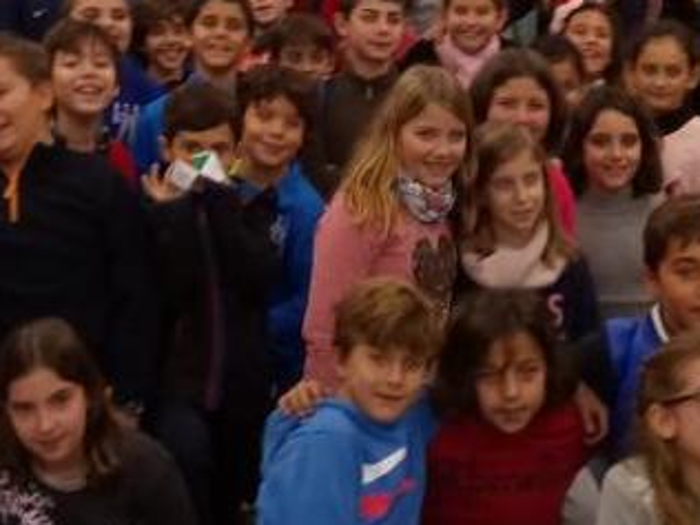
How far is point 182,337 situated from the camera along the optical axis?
3.62 metres

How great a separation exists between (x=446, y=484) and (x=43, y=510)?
0.66 m

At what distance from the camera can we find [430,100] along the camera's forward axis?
10.8ft

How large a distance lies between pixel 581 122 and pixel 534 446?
847 mm

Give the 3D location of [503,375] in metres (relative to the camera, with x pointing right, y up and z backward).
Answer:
(0.25, -0.18, -2.93)

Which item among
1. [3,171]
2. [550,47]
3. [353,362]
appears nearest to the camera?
[353,362]

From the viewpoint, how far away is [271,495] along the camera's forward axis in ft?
9.43

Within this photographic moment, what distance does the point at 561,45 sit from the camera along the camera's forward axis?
13.5 ft

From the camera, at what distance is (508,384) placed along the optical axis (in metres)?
2.93

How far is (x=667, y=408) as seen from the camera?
2628mm

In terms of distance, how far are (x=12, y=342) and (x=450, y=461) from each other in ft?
2.42

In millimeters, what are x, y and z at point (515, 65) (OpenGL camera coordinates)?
(337, 403, -3684)

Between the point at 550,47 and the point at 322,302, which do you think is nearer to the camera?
the point at 322,302

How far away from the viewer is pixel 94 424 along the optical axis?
288 centimetres

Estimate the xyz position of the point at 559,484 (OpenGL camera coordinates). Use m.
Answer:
(0.35, -0.37, -3.06)

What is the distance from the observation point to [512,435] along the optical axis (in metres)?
3.02

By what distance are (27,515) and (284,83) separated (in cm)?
108

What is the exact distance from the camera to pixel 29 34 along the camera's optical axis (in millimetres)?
4651

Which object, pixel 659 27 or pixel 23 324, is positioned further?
pixel 659 27

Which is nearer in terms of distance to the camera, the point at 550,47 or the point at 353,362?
the point at 353,362

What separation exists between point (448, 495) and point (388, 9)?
4.63 feet

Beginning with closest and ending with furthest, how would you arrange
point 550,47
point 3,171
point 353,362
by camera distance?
point 353,362, point 3,171, point 550,47

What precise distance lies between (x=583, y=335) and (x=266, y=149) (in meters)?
0.72
